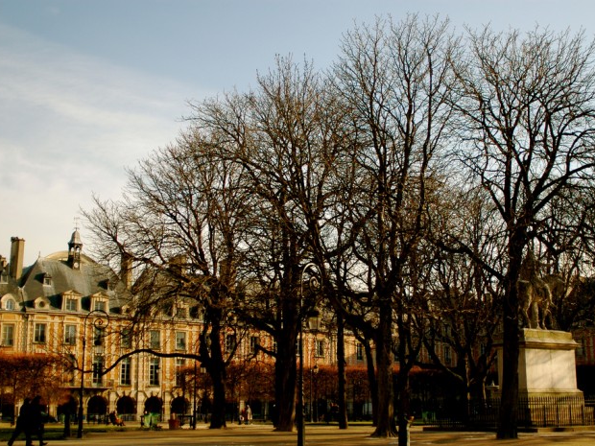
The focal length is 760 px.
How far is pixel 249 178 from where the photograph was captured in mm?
29748

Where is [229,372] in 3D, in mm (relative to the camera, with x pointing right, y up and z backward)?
(-5228, -11568, -59109)

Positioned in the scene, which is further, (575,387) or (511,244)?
(575,387)

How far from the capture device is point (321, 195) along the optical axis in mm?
28599

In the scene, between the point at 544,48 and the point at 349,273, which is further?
the point at 349,273

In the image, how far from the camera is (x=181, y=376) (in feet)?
233

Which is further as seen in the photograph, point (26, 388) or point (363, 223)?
point (26, 388)

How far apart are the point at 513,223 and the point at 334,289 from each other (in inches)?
281

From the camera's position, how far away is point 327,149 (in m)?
28.2

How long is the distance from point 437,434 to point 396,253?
6.80 metres

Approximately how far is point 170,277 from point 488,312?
14.3m

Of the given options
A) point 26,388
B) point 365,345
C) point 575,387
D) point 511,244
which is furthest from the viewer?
point 26,388

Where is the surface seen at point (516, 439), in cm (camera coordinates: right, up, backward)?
(684, -676, -2374)

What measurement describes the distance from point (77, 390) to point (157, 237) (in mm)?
43186

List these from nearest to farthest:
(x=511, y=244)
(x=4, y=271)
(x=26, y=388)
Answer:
(x=511, y=244) < (x=26, y=388) < (x=4, y=271)

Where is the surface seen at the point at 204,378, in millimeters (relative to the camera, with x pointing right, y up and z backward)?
(-8038, -13495, -66430)

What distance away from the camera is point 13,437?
2323cm

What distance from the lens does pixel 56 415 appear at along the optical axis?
240 feet

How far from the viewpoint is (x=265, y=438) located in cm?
2847

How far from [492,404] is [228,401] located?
160 feet

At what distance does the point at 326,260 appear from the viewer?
27113 mm

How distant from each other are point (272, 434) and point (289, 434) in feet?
2.45

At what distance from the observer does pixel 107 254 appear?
1405 inches
